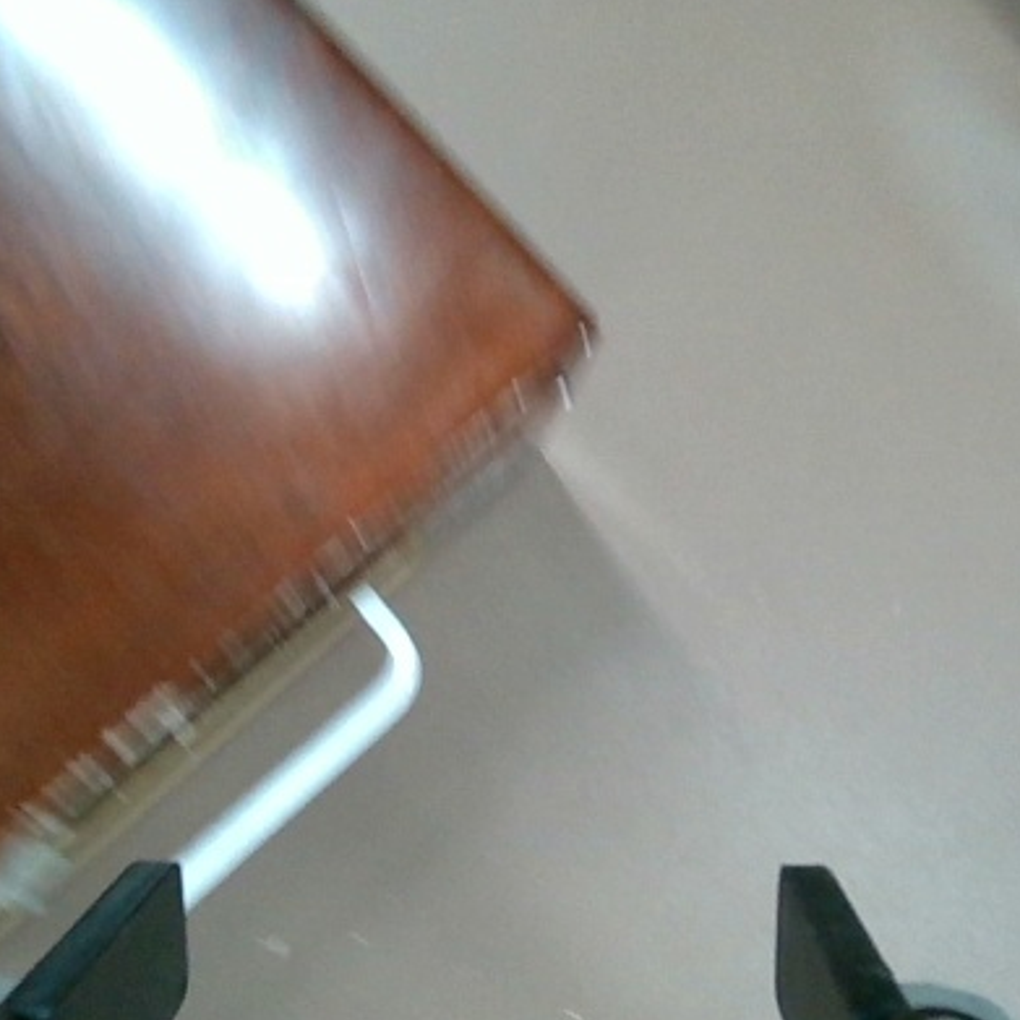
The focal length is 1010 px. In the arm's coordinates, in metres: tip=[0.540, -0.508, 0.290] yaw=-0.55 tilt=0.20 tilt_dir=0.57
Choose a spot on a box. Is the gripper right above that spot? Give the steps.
Box: at (14, 369)
Spot straight below the gripper: (464, 737)
Gap right in the picture ≈ -0.110 m
Gap up in the picture ≈ 0.112 m
Picture right, in the arm's axes = (cos(yaw), sin(yaw)) = (cos(-0.55), sin(-0.55)) = (0.853, -0.523)
Picture up, in the arm's axes = (-sin(yaw), cos(yaw)) = (0.523, 0.853)
Move = gap right × picture right + gap up × picture up = -0.110 × (0.853, -0.523) + 0.112 × (0.523, 0.853) = (-0.035, 0.153) m
Target = tip + move = (0.540, -0.508) + (-0.035, 0.153) = (0.505, -0.355) m
Length of the move = √((-0.035)² + 0.153²) = 0.157 m
Lined up (within 0.02 m)? 0.157 ≥ 0.02, so no
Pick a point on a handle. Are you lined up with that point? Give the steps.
Handle: at (322, 755)
Spot straight below the gripper: (464, 737)
Gap right in the picture ≈ -0.063 m
Gap up in the picture ≈ -0.007 m
Picture right, in the arm's axes = (cos(yaw), sin(yaw)) = (cos(-0.55), sin(-0.55)) = (0.853, -0.523)
Picture up, in the arm's axes = (-sin(yaw), cos(yaw)) = (0.523, 0.853)
Move = gap right × picture right + gap up × picture up = -0.063 × (0.853, -0.523) + (-0.007) × (0.523, 0.853) = (-0.057, 0.027) m
Target = tip + move = (0.540, -0.508) + (-0.057, 0.027) = (0.483, -0.481) m
Length of the move = √((-0.057)² + 0.027²) = 0.063 m
Lined up (within 0.02 m)? 0.063 ≥ 0.02, so no
